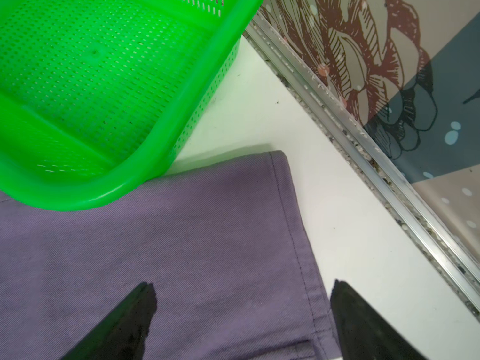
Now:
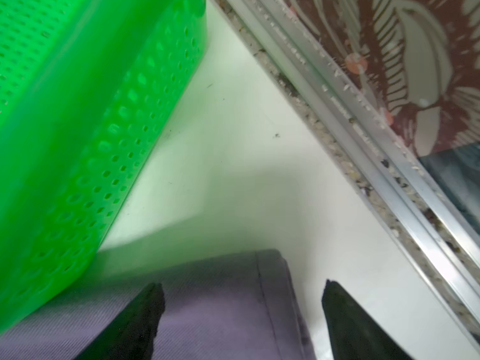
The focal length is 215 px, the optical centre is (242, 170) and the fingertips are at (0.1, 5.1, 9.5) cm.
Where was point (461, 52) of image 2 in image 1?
[367, 57]
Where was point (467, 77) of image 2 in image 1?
[372, 69]
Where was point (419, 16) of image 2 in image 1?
[348, 41]
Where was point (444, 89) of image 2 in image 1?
[366, 78]
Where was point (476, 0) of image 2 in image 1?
[367, 32]
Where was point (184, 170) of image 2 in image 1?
[223, 120]
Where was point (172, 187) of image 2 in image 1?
[216, 129]
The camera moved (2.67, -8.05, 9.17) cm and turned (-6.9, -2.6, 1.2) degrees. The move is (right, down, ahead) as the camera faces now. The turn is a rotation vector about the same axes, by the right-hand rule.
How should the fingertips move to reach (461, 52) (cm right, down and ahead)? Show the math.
Same point in image 1: (367, 57)
Lens distortion: small
Corrected for the turn = (367, 57) rotated by (6.9, 2.6, -1.2) degrees = (388, 14)
Parallax in x = 388 - 461 = -73 px
Pixels from centre = 388 - 242 = 146 px
Depth = (focal length * move right - pixels from centre * move ahead) / parallax = (215 * 2.67 - 146 * 9.17) / (-73) = (574.05 - 1338.82) / (-73) = -764.77 / (-73) = 10.5 cm
Right of the camera ~ 10.7 cm
Down from the camera ~ -5.4 cm
Offset = (right, down, depth) - fingertips = (10.7, -5.4, 10.5) - (0.1, 5.1, 9.5) = (10.6, -10.5, 1.0) cm
Between the fingers? no
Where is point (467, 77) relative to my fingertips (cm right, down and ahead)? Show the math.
Same point in image 1: (372, 69)
Lens distortion: small
Corrected for the turn = (372, 69) rotated by (6.9, 2.6, -1.2) degrees = (393, 28)
Parallax in x = 393 - 467 = -74 px
Pixels from centre = 393 - 242 = 151 px
Depth = (focal length * move right - pixels from centre * move ahead) / parallax = (215 * 2.67 - 151 * 9.17) / (-74) = (574.05 - 1384.67) / (-74) = -810.62 / (-74) = 11.0 cm
Right of the camera ~ 11.5 cm
Down from the camera ~ -4.4 cm
Offset = (right, down, depth) - fingertips = (11.5, -4.4, 11.0) - (0.1, 5.1, 9.5) = (11.4, -9.5, 1.5) cm
Between the fingers? no
